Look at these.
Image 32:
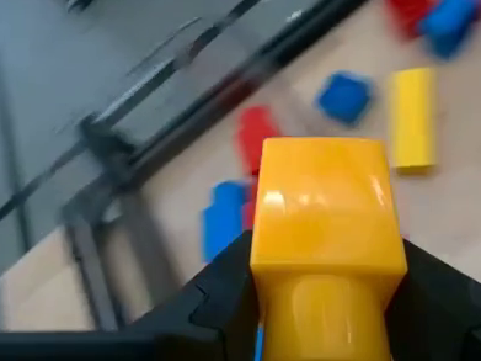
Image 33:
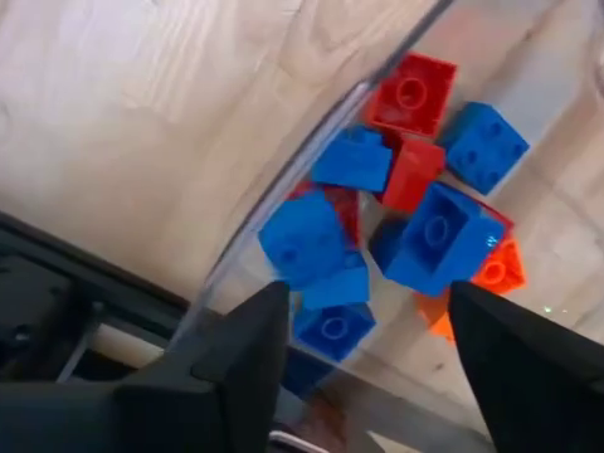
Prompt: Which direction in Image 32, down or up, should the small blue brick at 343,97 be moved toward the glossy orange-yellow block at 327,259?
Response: Down

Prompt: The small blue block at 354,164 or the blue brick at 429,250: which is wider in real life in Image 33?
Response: The blue brick

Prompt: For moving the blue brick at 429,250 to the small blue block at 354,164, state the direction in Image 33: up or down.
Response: Up

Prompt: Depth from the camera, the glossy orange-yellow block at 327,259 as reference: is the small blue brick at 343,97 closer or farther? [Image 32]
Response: Farther

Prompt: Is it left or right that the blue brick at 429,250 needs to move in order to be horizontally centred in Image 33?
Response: Left

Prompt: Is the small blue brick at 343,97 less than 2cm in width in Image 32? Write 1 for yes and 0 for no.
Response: 0

